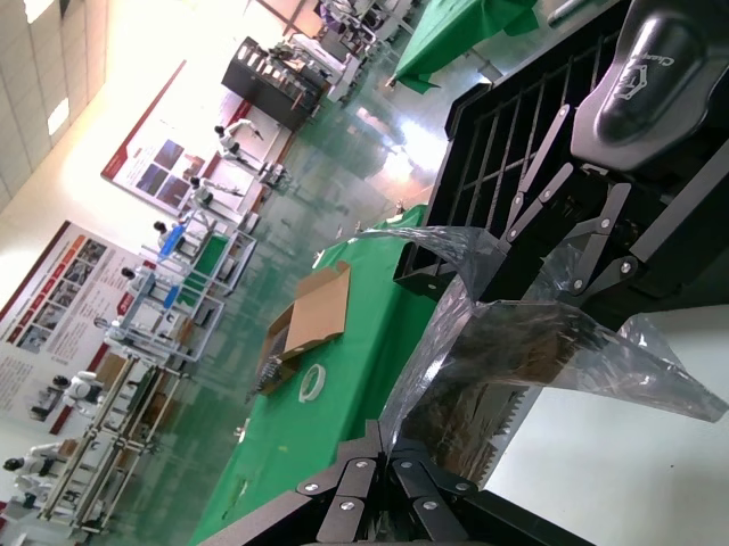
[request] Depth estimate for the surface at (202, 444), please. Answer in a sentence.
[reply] The camera is separated from the surface at (202, 444) by 448.9 centimeters.
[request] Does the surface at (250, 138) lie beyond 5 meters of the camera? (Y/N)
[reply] Y
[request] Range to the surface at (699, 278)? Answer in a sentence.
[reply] The surface at (699, 278) lies at roughly 37.5 centimeters from the camera.
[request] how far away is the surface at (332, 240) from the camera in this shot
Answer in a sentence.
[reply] The distance between the lens and the surface at (332, 240) is 424.4 centimeters.
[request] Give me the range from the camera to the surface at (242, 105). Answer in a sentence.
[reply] Along the camera's viewing axis, the surface at (242, 105) is 795.7 centimeters out.
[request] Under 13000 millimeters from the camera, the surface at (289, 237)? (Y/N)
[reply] Y
